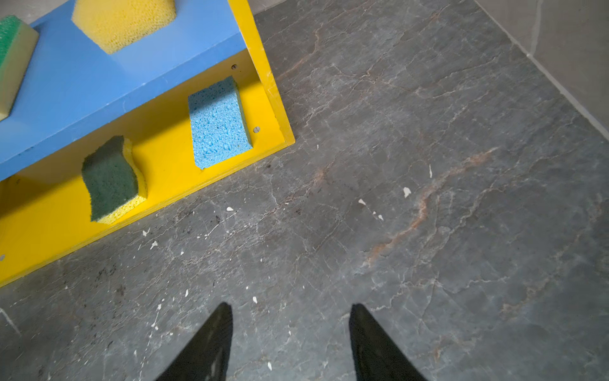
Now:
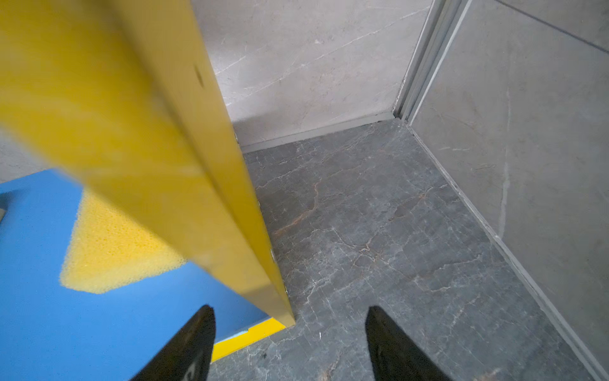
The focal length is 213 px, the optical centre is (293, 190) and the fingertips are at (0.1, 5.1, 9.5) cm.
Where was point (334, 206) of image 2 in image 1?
[335, 45]
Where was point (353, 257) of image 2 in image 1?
[353, 84]
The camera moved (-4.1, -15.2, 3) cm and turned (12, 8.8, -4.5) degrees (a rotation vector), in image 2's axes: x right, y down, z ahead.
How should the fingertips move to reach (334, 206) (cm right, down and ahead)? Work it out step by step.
Match in image 1: (335, 45)
Lens distortion: small, but non-square pixels can throw off triangulation
Estimated depth ≈ 33.3 cm
Right of the camera ≈ 6.4 cm
Down from the camera ≈ 2.2 cm
From the fingertips = (right, down, depth) - fingertips = (6.4, 2.2, 33.3) - (0.1, 5.1, 9.5) = (6.3, -2.9, 23.8) cm
Between the fingers? no
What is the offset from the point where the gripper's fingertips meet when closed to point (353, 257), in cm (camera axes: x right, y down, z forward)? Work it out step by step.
Match in image 1: (353, 84)
Lens distortion: small, but non-square pixels can throw off triangulation
Estimated depth ≈ 29.2 cm
Right of the camera ≈ 8.3 cm
Down from the camera ≈ 8.5 cm
From the fingertips = (right, down, depth) - fingertips = (8.3, 8.5, 29.2) - (0.1, 5.1, 9.5) = (8.2, 3.4, 19.7) cm
Between the fingers? no
